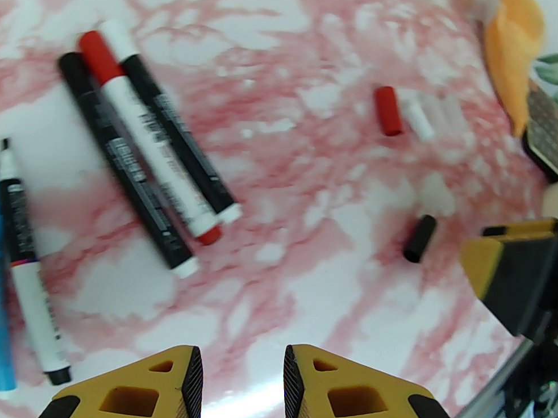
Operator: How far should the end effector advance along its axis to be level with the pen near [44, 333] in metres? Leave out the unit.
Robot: 0.045
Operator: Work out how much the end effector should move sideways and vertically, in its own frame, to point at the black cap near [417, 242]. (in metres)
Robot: right by 0.140 / down by 0.081
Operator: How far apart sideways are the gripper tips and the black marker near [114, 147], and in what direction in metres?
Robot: left by 0.057
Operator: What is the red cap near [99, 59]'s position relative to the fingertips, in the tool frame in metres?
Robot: left by 0.071 / up by 0.046 / forward by 0.156
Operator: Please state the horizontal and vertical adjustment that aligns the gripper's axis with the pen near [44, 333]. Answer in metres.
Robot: left by 0.089 / down by 0.059
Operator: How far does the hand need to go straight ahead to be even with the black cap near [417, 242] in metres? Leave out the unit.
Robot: 0.137
